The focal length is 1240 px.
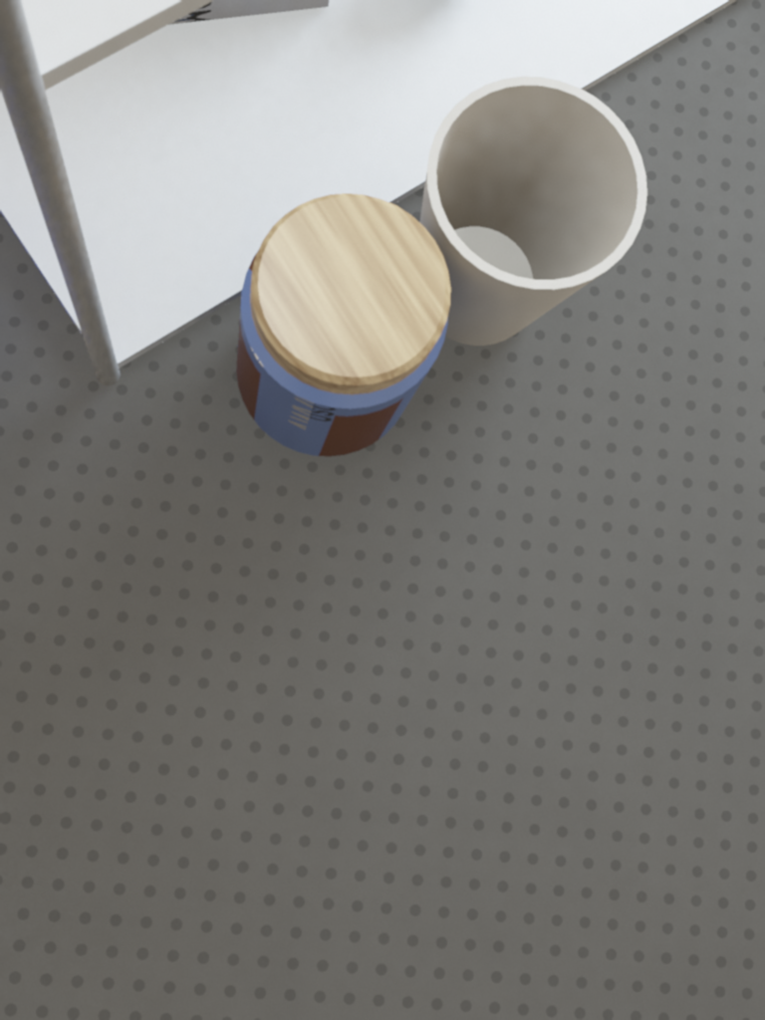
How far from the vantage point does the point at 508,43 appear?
19.65 inches

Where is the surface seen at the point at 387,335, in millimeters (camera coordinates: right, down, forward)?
(2, -53, 375)

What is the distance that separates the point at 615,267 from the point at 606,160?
87mm

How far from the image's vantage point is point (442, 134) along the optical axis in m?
0.392

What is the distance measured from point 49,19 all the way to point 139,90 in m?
0.230

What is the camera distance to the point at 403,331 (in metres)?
0.376

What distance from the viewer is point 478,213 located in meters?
0.477

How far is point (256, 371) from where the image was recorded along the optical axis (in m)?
0.401

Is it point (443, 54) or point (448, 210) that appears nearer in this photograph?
point (448, 210)

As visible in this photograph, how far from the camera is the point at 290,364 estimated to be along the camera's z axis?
372 millimetres

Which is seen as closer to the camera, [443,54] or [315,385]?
[315,385]

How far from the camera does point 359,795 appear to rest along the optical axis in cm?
44.9

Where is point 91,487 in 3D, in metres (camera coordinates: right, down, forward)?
(-0.106, -0.008, 0.454)

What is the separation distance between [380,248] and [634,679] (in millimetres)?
195

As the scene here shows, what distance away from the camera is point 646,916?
17.94 inches

